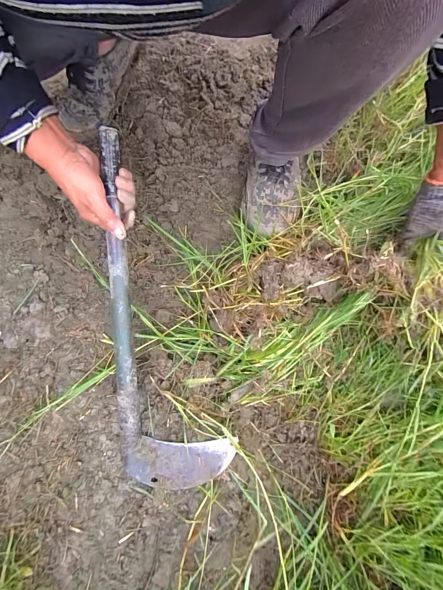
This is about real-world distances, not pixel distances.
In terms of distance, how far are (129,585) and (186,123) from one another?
72.0 centimetres

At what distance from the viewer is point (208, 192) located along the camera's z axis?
1.753ft

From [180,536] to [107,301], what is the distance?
1.094 feet

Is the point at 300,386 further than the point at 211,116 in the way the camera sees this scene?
No

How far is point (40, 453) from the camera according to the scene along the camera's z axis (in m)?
0.394

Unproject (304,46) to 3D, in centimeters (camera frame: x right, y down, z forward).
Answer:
(6.8, -20.7, 23.1)

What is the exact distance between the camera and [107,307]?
0.452 metres

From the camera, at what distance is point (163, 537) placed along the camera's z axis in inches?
16.00

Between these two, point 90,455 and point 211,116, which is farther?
point 211,116

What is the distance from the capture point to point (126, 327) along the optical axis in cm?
39.9

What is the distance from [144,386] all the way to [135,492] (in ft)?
0.451

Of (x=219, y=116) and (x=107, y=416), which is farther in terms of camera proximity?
(x=219, y=116)

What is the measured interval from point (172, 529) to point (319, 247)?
17.51 inches

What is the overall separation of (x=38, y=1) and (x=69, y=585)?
1.946 ft

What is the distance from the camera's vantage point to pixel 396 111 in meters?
0.493

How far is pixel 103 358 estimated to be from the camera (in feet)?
1.420

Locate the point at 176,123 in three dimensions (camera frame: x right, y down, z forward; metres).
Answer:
(-0.088, -0.336, 0.548)

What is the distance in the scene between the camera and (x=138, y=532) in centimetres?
40.4

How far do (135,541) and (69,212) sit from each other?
50.2 cm

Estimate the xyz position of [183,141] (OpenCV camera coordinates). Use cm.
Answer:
(-7.3, -29.8, 54.4)

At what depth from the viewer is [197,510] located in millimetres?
414
